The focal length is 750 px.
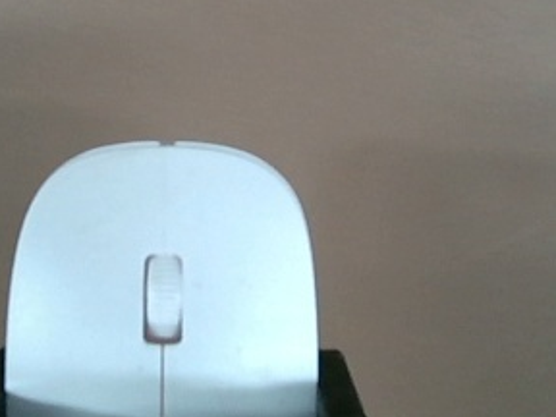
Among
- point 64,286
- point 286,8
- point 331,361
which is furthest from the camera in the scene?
point 286,8

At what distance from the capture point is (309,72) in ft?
0.896

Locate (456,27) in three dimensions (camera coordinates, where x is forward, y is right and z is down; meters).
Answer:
(0.267, 0.063, -0.064)

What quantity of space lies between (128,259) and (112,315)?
0.010 m

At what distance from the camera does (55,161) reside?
0.286 metres

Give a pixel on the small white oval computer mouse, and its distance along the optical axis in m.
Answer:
(166,333), 0.137 m

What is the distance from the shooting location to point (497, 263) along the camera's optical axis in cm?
28.8

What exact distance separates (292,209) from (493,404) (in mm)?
194

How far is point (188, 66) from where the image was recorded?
27.4 cm

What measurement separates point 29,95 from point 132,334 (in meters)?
0.173

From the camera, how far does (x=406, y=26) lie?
26.7 centimetres

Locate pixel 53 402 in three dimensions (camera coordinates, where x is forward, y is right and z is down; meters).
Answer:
(0.136, -0.041, 0.035)

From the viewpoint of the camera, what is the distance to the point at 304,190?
0.285m

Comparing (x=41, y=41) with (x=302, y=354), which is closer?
(x=302, y=354)

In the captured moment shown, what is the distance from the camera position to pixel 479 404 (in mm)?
303

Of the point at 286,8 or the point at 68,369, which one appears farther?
the point at 286,8

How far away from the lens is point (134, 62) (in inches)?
10.83

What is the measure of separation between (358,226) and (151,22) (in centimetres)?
10.9
